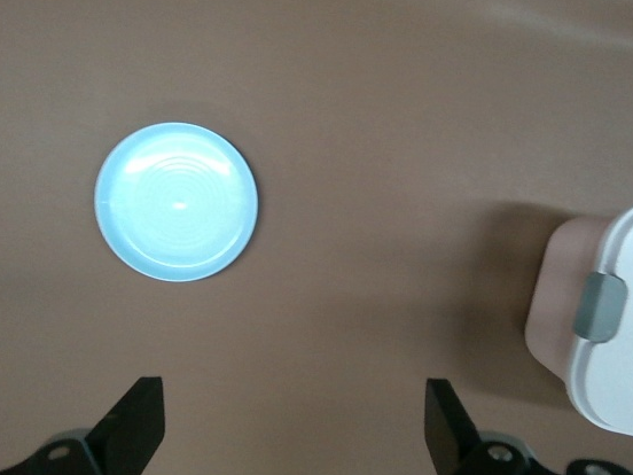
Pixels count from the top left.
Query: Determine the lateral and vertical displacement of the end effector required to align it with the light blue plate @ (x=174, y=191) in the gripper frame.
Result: 166mm to the left and 83mm up
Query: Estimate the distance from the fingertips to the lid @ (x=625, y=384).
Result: About 418mm
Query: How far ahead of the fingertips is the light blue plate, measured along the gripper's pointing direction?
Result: About 373mm
